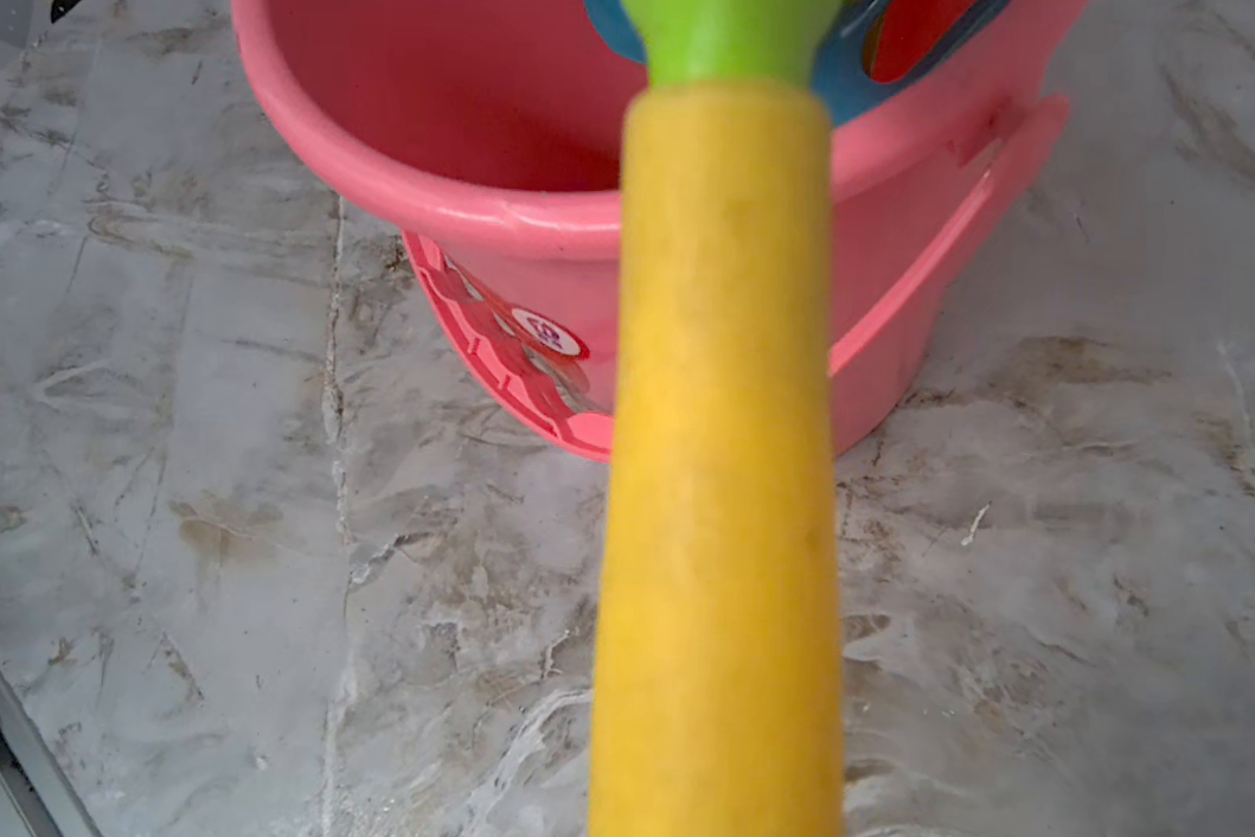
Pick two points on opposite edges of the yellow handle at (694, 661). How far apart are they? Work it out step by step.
True size ≈ 2.0 cm
Edge pixels: (598, 660), (839, 664)
Size in pixels = sqrt((839 - 598)^2 + (664 - 660)^2) = 241 px
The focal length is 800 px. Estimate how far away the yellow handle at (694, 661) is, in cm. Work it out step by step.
Distance = focal length * true size / size in pixels = 800 * 2.0 / 241 = 6.6 cm
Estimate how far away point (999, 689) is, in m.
0.280
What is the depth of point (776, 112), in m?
0.067
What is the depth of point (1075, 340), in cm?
31.9
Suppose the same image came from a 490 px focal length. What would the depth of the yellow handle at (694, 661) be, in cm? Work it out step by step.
Distance = focal length * true size / size in pixels = 490 * 2.0 / 241 = 4.1 cm
